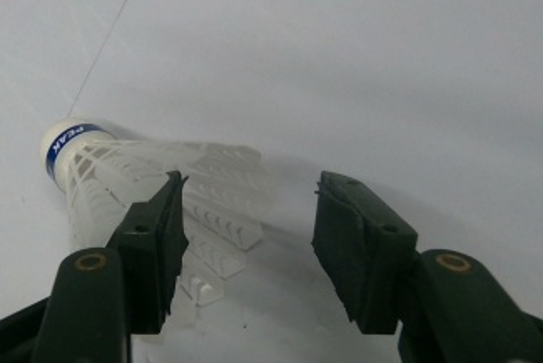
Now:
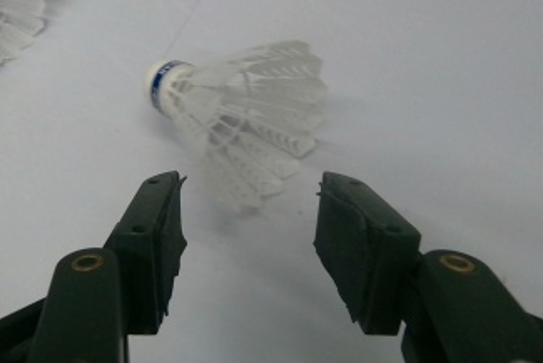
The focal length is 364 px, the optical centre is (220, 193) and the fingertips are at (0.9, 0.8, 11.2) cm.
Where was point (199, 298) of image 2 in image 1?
out of view
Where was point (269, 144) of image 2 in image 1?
[208, 230]
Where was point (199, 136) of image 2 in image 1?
[105, 217]
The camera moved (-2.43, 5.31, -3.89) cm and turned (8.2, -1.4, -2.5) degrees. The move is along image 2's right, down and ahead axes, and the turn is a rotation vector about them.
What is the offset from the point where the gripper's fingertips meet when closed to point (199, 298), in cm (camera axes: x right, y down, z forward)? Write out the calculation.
Same point in image 1: out of view, so can't triangulate
Depth by eye ≈ 14.5 cm
Right of the camera = (x - centre x) · depth / focal length = (199 - 220) · 14.5 / 364 = -0.8 cm
Down from the camera = (y - centre y) · depth / focal length = (298 - 193) · 14.5 / 364 = 4.2 cm
Offset = (right, down, depth) - fingertips = (-0.8, 4.2, 14.5) - (0.9, 0.8, 11.2) = (-1.7, 3.4, 3.3) cm
Between the fingers? no
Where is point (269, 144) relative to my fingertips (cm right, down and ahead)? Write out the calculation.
Same point in image 1: (208, 230)
Lens distortion: small
With the camera's turn undone = (208, 230) rotated by (-8.2, 1.4, 2.5) degrees = (214, 283)
Shift in y = 283 - 144 = 139 px
Pixels from centre = 283 - 193 = 90 px
Depth = (focal length · move down - pixels from centre · move ahead) / shift = (364 · 5.31 - 90 · (-3.89)) / 139 = (1932.84 - (-350.1)) / 139 = 2282.94 / 139 = 16.4 cm
Right of the camera = (x - centre x) · depth / focal length = (269 - 220) · 16.4 / 364 = 2.2 cm
Down from the camera = (y - centre y) · depth / focal length = (144 - 193) · 16.4 / 364 = -2.2 cm
Offset = (right, down, depth) - fingertips = (2.2, -2.2, 16.4) - (0.9, 0.8, 11.2) = (1.3, -3.0, 5.2) cm
Between the fingers? no
